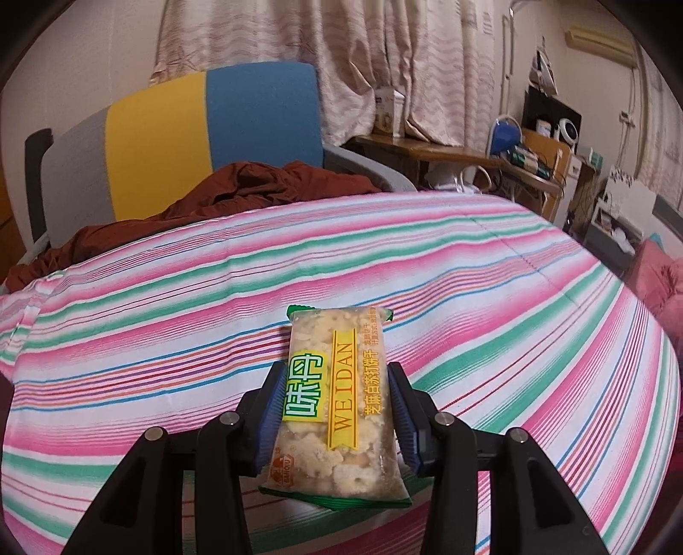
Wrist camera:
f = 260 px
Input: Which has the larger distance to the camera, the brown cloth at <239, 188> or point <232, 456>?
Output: brown cloth at <239, 188>
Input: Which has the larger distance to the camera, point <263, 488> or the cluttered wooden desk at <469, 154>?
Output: cluttered wooden desk at <469, 154>
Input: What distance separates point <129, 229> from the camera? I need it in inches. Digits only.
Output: 12.1
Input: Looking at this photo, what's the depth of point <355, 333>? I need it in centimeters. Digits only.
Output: 12.8
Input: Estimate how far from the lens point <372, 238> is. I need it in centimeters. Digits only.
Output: 27.8
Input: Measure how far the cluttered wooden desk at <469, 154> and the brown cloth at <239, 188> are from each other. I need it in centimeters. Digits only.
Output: 83.7
